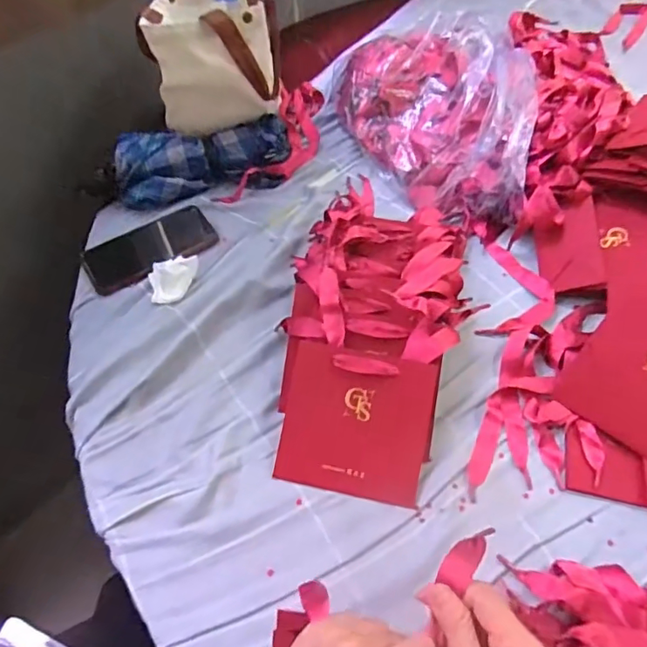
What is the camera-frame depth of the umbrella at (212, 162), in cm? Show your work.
Edges: (113, 175), (289, 151)
Actual span parallel to the image plane ≈ 24.5 cm
Span in the image = √((289 − 113)² + (175 − 151)²) = 178 px
Focal length ≈ 510 px
Depth = focal length × actual span ÷ span in the image = 510 × 24.5 ÷ 178 = 70.2 cm
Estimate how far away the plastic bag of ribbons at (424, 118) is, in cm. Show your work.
Edges: (448, 14), (448, 217)
Actual span parallel to the image plane ≈ 28.4 cm
Span in the image = 217 − 14 = 203 px
Depth = focal length × actual span ÷ span in the image = 510 × 28.4 ÷ 203 = 71.3 cm
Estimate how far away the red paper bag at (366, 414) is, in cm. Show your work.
Edges: (284, 409), (431, 437)
Actual span parallel to the image plane ≈ 14.7 cm
Span in the image = √((431 − 284)² + (437 − 409)²) = 150 px
Depth = focal length × actual span ÷ span in the image = 510 × 14.7 ÷ 150 = 50.0 cm
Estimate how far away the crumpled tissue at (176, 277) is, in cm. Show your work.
Edges: (147, 276), (195, 276)
Actual span parallel to the image plane ≈ 5.8 cm
Span in the image = 195 − 147 = 48 px
Depth = focal length × actual span ÷ span in the image = 510 × 5.8 ÷ 48 = 61.6 cm
